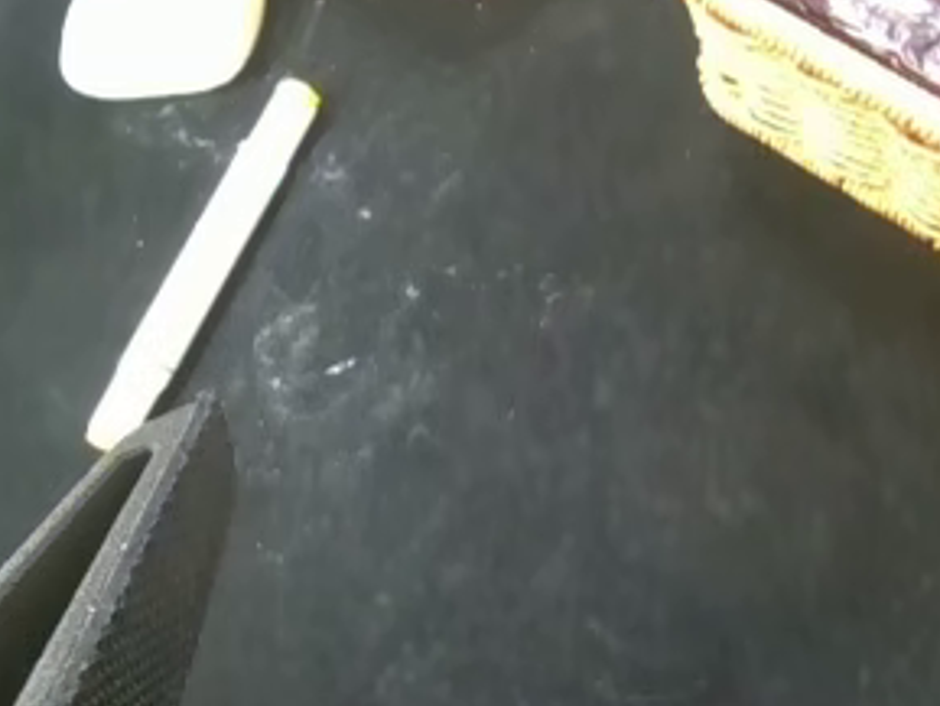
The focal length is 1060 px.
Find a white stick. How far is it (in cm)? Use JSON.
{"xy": [229, 222], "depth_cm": 39.5}
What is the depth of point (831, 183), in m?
0.318
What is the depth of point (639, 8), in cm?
35.9
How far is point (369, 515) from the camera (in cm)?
35.0
